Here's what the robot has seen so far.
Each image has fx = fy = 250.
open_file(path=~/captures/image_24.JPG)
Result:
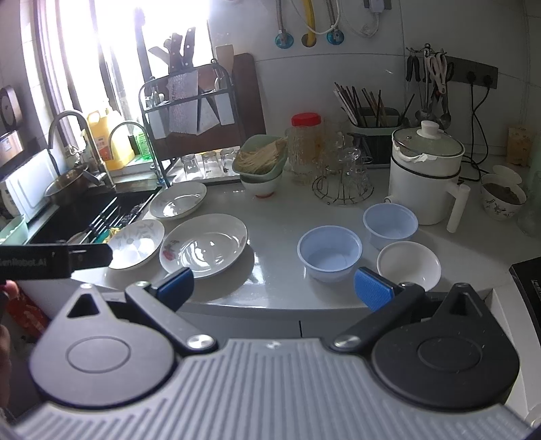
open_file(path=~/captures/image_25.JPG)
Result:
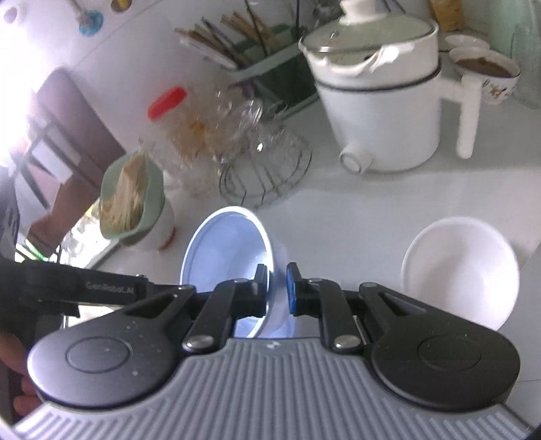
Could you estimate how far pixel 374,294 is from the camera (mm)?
81
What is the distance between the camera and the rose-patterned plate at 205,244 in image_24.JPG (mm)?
555
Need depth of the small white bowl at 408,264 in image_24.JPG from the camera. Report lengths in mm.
416
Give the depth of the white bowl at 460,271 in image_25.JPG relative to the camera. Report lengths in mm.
204
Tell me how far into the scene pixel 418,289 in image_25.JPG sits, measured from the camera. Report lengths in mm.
210
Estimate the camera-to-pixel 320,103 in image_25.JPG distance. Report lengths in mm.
488
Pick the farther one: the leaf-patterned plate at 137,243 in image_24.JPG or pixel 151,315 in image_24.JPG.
leaf-patterned plate at 137,243 in image_24.JPG
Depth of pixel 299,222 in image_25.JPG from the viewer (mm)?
331
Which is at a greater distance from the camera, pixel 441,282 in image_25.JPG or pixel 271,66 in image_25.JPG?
pixel 271,66 in image_25.JPG
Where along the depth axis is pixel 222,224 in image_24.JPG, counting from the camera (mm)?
576
